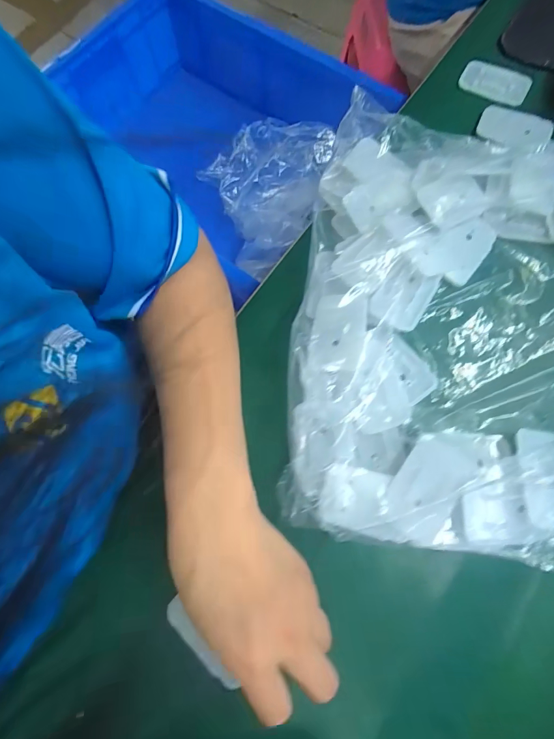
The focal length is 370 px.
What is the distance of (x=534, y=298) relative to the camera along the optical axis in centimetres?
32.0

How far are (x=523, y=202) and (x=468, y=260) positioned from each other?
80mm

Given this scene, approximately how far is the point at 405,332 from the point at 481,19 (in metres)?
0.41

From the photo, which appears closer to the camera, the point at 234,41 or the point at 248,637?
the point at 248,637

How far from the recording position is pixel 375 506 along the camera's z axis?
267mm

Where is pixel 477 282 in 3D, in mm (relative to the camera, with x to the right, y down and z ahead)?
(177, -77, 327)

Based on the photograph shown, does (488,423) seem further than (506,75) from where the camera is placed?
No

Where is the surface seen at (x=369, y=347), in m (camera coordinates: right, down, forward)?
(0.073, -0.017, 0.294)

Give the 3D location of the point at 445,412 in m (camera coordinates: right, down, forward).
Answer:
(0.133, 0.034, 0.292)

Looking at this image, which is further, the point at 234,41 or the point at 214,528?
the point at 234,41

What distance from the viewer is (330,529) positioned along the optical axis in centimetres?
25.6

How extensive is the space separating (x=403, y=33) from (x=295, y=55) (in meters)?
0.22

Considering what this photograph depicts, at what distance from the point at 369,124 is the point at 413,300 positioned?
18.1 cm

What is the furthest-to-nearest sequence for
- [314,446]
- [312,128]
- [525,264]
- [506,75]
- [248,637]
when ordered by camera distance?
[312,128] → [506,75] → [525,264] → [314,446] → [248,637]

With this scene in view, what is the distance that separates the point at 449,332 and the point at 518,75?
0.31 m

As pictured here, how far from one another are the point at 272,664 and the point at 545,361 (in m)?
0.29

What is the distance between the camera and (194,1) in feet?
2.02

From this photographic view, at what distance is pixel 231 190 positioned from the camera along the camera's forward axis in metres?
0.62

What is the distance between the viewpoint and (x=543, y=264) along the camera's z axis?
33.1 cm

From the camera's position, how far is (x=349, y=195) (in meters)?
0.33

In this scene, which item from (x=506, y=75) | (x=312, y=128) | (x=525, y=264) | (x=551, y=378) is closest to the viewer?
(x=551, y=378)

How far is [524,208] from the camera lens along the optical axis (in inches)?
13.34

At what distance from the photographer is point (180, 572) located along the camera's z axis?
19.8cm
